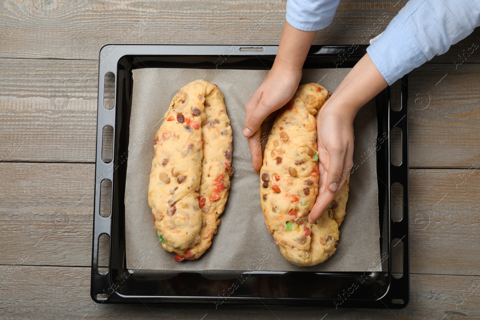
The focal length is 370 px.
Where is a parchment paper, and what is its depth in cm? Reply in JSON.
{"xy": [244, 189], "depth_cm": 55.1}
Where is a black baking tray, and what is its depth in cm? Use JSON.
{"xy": [251, 282], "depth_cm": 52.7}
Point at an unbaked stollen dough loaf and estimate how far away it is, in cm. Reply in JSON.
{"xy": [299, 183], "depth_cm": 50.2}
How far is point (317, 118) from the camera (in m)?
0.527
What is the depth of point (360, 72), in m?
0.495
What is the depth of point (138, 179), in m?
0.543
